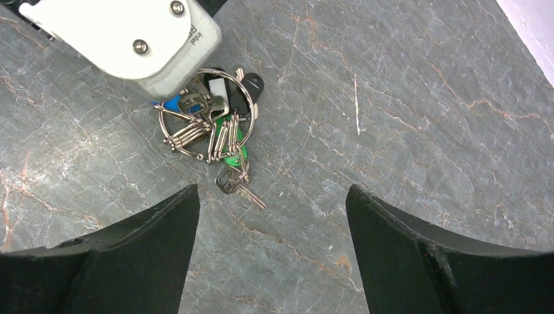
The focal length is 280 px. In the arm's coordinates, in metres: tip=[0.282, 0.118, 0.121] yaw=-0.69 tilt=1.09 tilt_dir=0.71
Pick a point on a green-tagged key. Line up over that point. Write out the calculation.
Green-tagged key: at (231, 159)
Spot straight below the gripper: (234, 197)
Error right in the image: about -0.004 m
Error up in the image: about 0.034 m
Image right, in the arm's axes = (cos(yaw), sin(yaw)) = (cos(-0.69), sin(-0.69)) = (0.771, -0.637)
Image up, in the arm's axes = (-sin(yaw), cos(yaw)) = (0.637, 0.771)
Move = error right * image right + error up * image up = -0.004 * (0.771, -0.637) + 0.034 * (0.637, 0.771) = (0.019, 0.029) m
Goal = tip + move = (0.282, 0.118) + (0.019, 0.029) = (0.301, 0.147) m
Length of the move = sqrt(0.019^2 + 0.029^2) = 0.035 m
Already lined up (within 0.02 m)? 0.035 >= 0.02, so no
